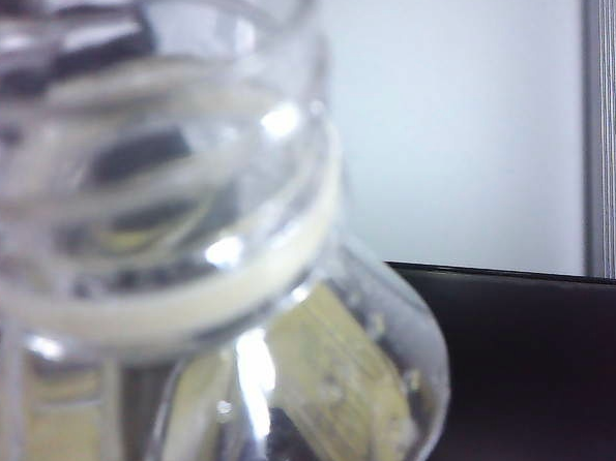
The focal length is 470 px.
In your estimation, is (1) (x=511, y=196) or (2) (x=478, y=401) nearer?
(2) (x=478, y=401)

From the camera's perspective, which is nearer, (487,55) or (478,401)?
(478,401)

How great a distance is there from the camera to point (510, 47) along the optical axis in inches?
14.01

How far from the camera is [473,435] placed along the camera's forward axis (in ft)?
0.643

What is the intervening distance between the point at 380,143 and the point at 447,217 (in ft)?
0.242

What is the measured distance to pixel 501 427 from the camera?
195 mm

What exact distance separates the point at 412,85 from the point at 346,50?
0.058m

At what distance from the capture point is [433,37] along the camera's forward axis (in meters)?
0.360

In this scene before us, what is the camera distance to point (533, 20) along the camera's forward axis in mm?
358

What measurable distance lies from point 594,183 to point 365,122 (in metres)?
0.170

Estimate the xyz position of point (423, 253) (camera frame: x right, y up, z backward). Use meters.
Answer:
(0.082, -0.016, -0.330)

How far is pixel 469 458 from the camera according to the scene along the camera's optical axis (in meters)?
0.194

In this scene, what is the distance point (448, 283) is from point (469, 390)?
0.045 m

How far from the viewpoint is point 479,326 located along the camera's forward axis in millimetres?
203

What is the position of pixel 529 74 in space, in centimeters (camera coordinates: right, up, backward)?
(16.7, 11.8, -35.1)

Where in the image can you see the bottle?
(191,236)

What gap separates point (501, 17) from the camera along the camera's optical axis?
0.360 metres
